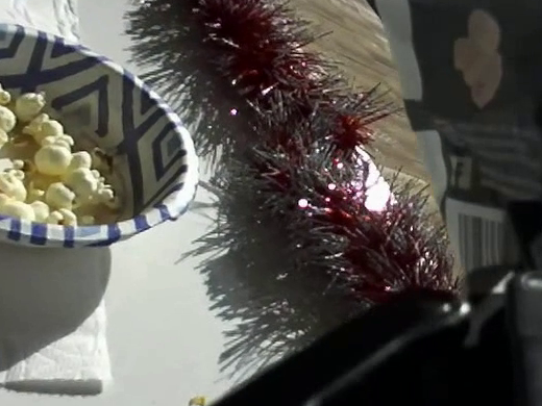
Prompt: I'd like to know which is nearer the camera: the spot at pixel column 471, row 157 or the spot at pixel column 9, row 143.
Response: the spot at pixel column 471, row 157

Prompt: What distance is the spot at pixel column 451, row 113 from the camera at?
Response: 15.1 cm

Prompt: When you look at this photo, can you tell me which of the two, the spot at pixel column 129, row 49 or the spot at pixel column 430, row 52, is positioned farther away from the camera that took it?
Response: the spot at pixel column 129, row 49

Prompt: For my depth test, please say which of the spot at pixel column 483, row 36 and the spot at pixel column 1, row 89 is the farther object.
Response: the spot at pixel column 1, row 89

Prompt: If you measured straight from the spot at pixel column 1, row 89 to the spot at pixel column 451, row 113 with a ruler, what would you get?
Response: 29.1 cm

